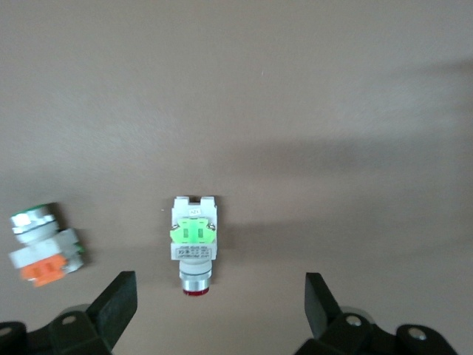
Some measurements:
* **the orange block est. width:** 0.020 metres
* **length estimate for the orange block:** 0.034 metres
